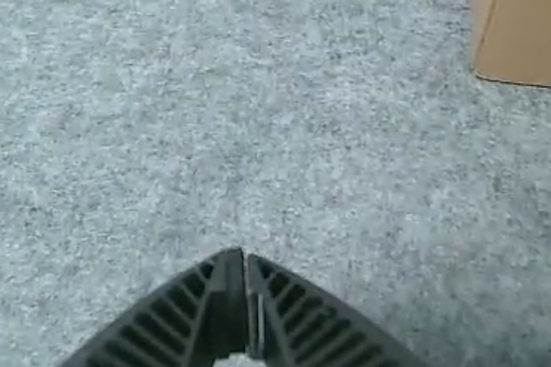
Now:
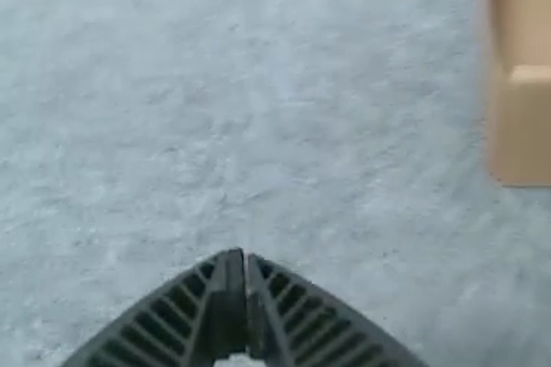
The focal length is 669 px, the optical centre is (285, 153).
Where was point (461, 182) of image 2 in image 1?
[438, 74]
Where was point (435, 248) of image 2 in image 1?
[404, 146]
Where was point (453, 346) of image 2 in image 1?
[415, 254]
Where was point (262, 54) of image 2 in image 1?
out of view
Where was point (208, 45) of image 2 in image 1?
out of view
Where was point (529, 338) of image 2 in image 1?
[499, 249]
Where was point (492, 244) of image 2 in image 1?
[467, 145]
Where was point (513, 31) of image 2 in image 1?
out of view
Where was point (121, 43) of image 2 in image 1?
out of view
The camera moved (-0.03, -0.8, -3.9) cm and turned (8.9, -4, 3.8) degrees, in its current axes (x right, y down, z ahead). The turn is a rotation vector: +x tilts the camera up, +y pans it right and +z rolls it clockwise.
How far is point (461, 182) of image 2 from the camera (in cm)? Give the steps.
Match in image 1: (438, 74)
Lens distortion: small
Corrected for the turn = (438, 74) rotated by (-8.9, 4, -3.8) degrees = (485, 166)
Disparity in x = 485 - 461 = 24 px
Pixels from centre = 485 - 285 = 200 px
Depth = (focal length * move right - pixels from centre * move ahead) / disparity = (669 * (-0.03) - 200 * (-3.9)) / 24 = (-20.07 - (-780)) / 24 = 759.93 / 24 = 31.7 cm
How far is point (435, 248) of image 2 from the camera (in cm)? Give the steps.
Match in image 1: (404, 146)
Lens distortion: small
Corrected for the turn = (404, 146) rotated by (-8.9, 4, -3.8) degrees = (457, 242)
Disparity in x = 457 - 435 = 22 px
Pixels from centre = 457 - 285 = 172 px
Depth = (focal length * move right - pixels from centre * move ahead) / disparity = (669 * (-0.03) - 172 * (-3.9)) / 22 = (-20.07 - (-670.8)) / 22 = 650.73 / 22 = 29.6 cm
